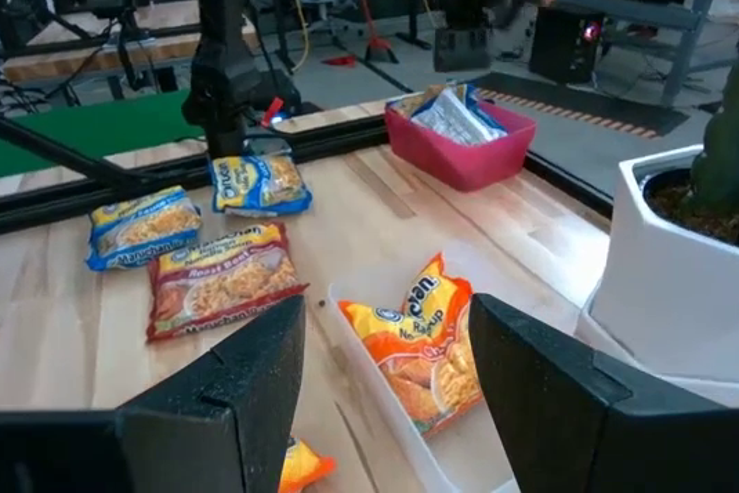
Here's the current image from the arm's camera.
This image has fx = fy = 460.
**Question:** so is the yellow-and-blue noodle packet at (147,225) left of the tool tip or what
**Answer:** yep

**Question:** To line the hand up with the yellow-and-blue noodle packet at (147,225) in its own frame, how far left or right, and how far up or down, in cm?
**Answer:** left 23.5 centimetres / down 9.8 centimetres

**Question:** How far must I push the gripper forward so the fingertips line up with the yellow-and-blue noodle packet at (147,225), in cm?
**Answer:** 36.6 centimetres

